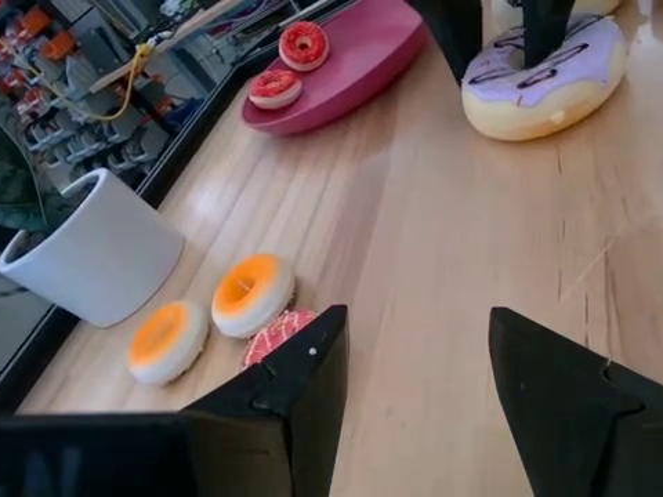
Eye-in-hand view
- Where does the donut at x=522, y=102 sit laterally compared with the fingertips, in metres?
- right 0.055 metres
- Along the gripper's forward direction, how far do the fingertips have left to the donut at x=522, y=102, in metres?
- 0.120 metres
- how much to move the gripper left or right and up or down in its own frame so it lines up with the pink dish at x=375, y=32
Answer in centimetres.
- left 1.7 centimetres / up 10.8 centimetres
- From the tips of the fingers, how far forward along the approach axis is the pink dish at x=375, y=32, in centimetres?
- 36.8 centimetres
